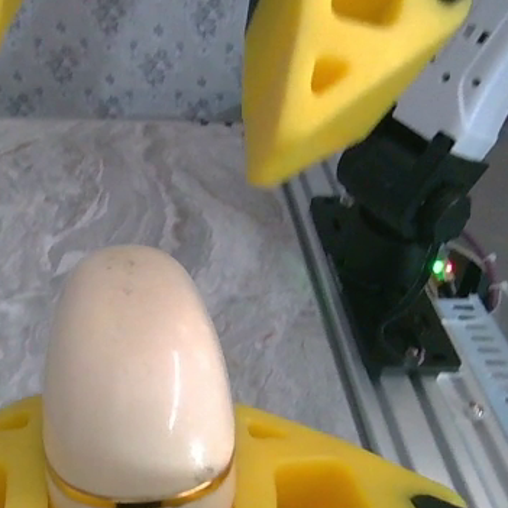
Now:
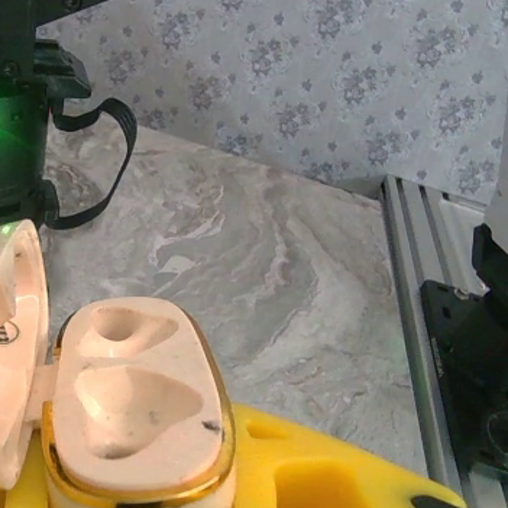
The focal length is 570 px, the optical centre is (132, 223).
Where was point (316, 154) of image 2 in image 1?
[188, 94]
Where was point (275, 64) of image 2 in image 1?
[121, 18]
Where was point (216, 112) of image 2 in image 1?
[80, 80]
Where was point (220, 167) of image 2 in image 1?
[95, 140]
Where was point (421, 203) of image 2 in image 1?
hidden
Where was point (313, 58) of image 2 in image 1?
[156, 2]
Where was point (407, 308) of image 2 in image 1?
[302, 231]
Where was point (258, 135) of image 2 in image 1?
[128, 91]
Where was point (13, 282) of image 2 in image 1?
moved
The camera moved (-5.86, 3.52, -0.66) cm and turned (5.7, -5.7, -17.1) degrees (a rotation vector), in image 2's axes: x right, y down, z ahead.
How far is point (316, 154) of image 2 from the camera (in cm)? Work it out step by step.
Same point in image 1: (188, 94)
Lens distortion: small
Without the rotation = (188, 94) rotated by (-5.7, 5.7, 17.1) degrees = (271, 180)
Parallax in x = 271 - 316 = -45 px
Pixels from centre = 271 - 132 = 139 px
Depth = (focal length · move right - pixels from centre · move ahead) / parallax = (570 · (-5.86) - 139 · (-0.66)) / (-45) = (-3340.2 - (-91.74)) / (-45) = -3248.46 / (-45) = 72.2 cm
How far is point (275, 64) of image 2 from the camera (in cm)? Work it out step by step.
Same point in image 1: (121, 18)
Lens distortion: small
Without the rotation = (121, 18) rotated by (-5.7, 5.7, 17.1) degrees = (228, 92)
Parallax in x = 228 - 275 = -47 px
Pixels from centre = 228 - 132 = 96 px
Depth = (focal length · move right - pixels from centre · move ahead) / parallax = (570 · (-5.86) - 96 · (-0.66)) / (-47) = (-3340.2 - (-63.36)) / (-47) = -3276.84 / (-47) = 69.7 cm
